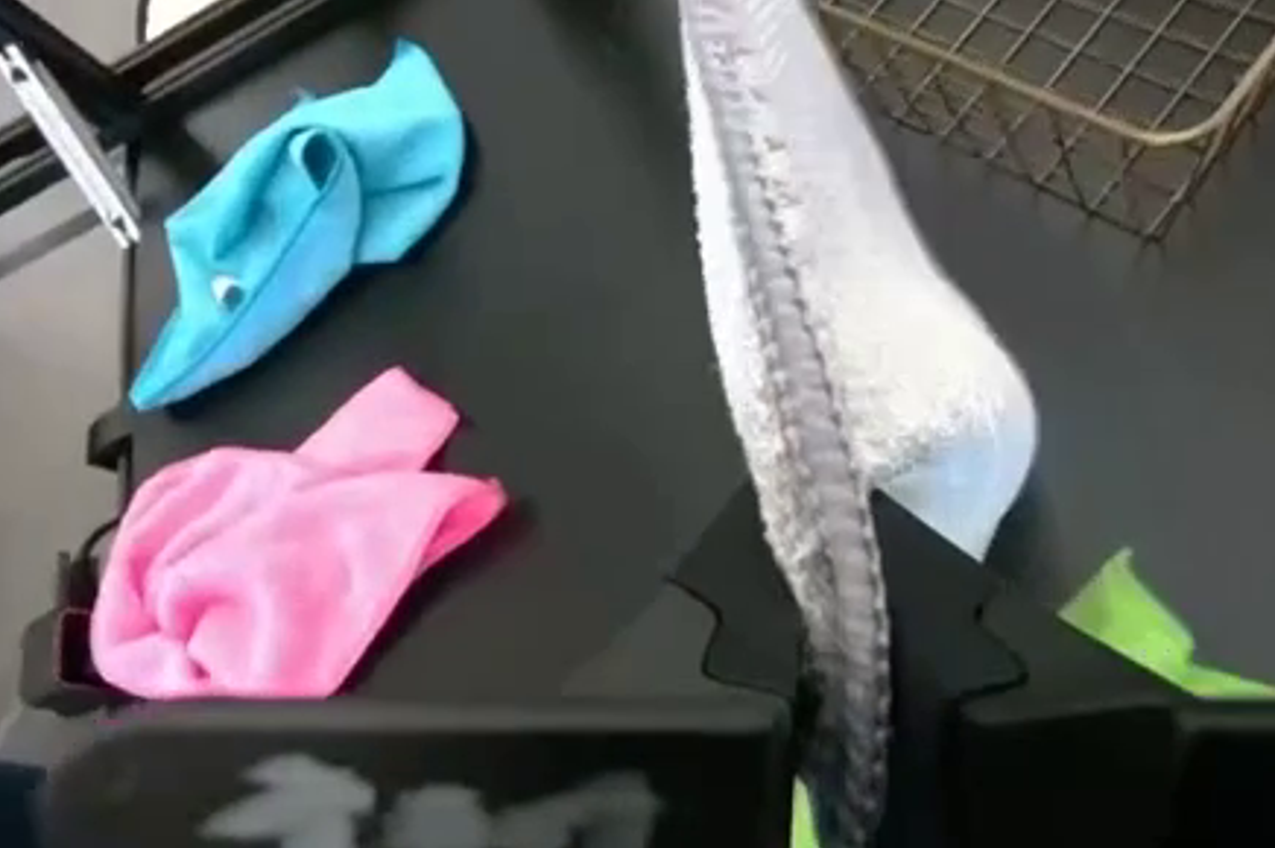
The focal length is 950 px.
Should a person facing the camera turn left to look at the pink towel at (276, 542)?
no
Suppose the left side of the image were blacked out. Would the cloth at (328, 197) be hidden?
yes
